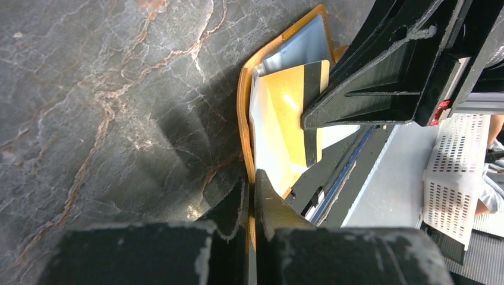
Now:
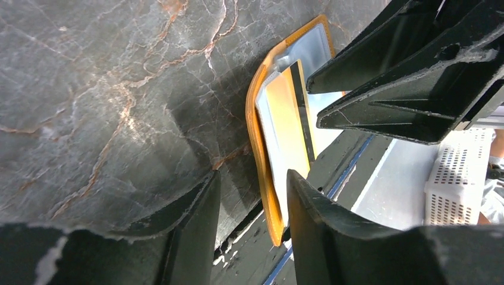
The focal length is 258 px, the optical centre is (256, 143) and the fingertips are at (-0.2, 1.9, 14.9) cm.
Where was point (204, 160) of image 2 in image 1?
[196, 170]
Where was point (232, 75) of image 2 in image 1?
[223, 76]
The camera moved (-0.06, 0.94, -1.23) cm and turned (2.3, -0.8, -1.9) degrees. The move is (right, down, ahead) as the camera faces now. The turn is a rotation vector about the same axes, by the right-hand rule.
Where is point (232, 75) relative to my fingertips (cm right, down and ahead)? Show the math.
In image 1: (223, 76)
Lens distortion: small
Without the rotation = (223, 76) rotated by (-2.3, 0.8, 1.9) degrees = (229, 86)
Shift in y = 86 - 75 = 11 px
Pixels from centre = 86 - 143 = -57 px
Depth = (focal length * move down - pixels from centre * move ahead) / shift = (258 * 0.94 - (-57) * (-1.23)) / 11 = (242.52 - 70.11) / 11 = 172.41 / 11 = 15.7 cm
Right of the camera = (x - centre x) * depth / focal length = (232 - 256) * 15.7 / 258 = -1.5 cm
Down from the camera = (y - centre y) * depth / focal length = (75 - 143) * 15.7 / 258 = -4.1 cm
Offset = (right, down, depth) - fingertips = (-1.5, -4.1, 15.7) - (-0.2, 1.9, 14.9) = (-1.3, -6.0, 0.8) cm
Between the fingers? no
